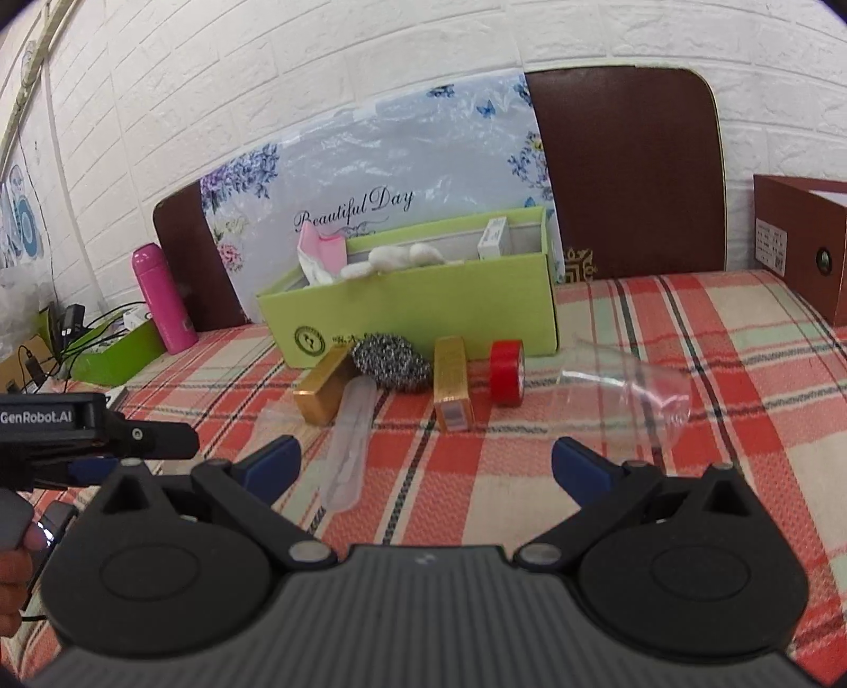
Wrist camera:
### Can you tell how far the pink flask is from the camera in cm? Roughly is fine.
56 centimeters.

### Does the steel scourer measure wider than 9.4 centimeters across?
No.

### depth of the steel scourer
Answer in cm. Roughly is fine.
31 centimeters.

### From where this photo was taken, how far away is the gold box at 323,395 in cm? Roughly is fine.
31 centimeters.

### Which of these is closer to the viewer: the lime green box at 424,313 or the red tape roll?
The red tape roll.

